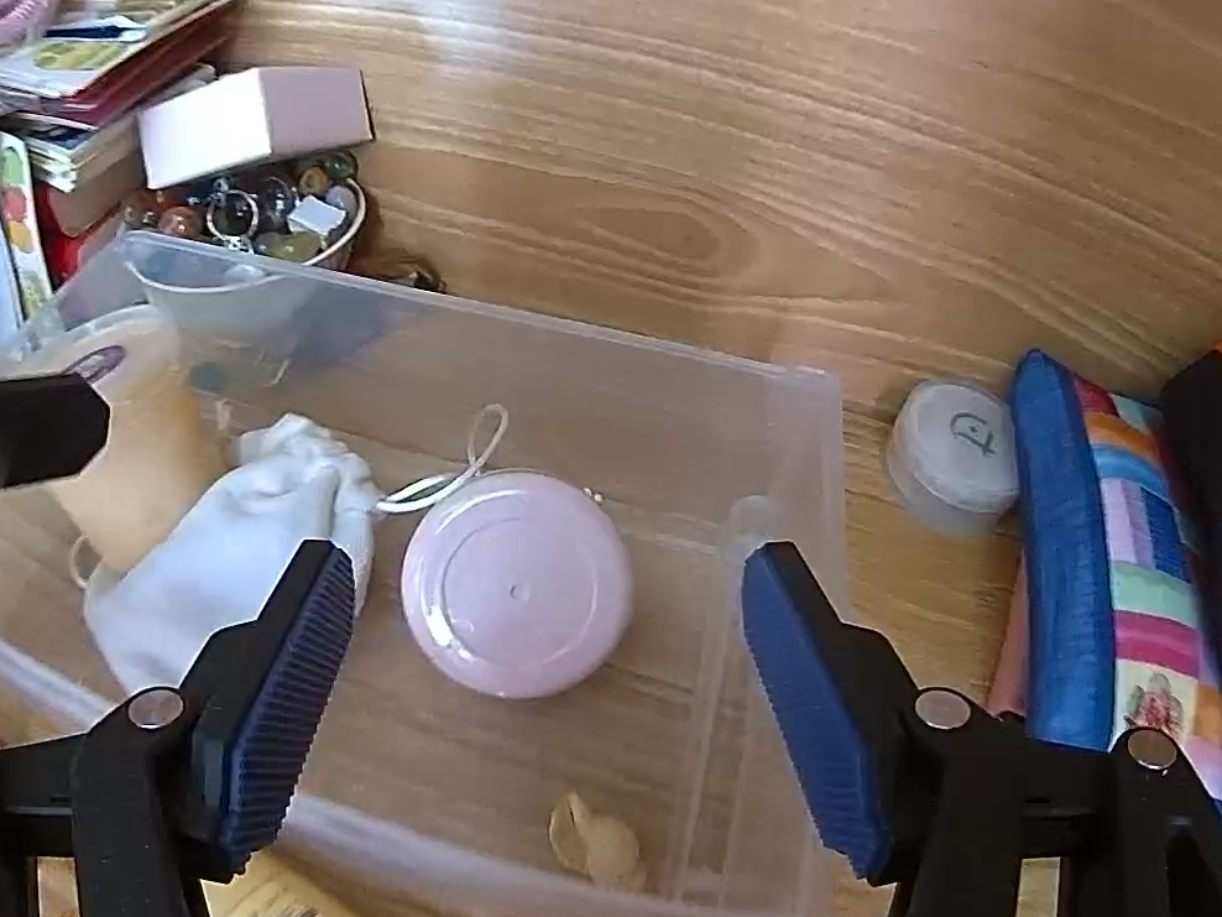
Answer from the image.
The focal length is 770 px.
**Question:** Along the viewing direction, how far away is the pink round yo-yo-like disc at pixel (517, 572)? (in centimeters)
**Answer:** 19.1 centimeters.

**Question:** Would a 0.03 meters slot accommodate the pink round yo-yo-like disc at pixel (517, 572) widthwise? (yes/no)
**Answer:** No.

